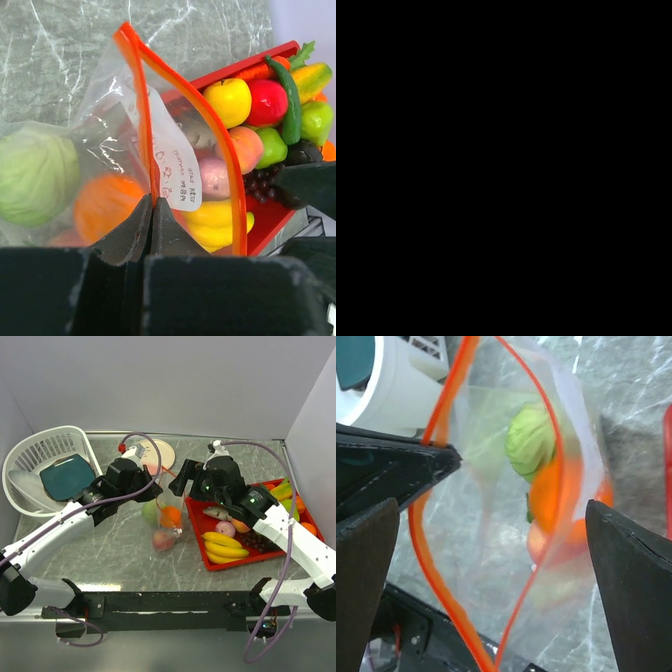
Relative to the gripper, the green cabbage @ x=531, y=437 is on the right.
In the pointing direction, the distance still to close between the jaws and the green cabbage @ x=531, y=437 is 6.2 inches.
